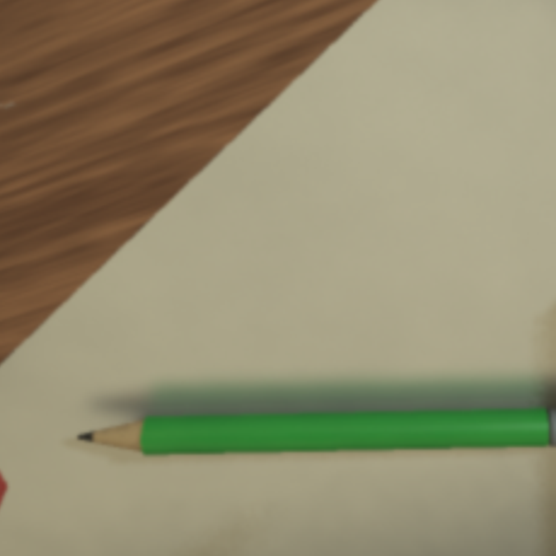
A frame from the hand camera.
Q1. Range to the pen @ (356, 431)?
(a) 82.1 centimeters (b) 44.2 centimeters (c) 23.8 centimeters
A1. c

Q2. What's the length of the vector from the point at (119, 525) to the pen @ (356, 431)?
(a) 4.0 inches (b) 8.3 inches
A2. a

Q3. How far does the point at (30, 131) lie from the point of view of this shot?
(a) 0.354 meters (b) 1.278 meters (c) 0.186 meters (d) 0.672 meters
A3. c

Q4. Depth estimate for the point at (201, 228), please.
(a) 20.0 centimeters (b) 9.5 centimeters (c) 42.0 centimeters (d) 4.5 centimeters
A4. a

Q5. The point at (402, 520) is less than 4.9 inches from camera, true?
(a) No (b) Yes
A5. a

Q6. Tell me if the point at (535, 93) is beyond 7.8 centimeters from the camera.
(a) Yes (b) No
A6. a

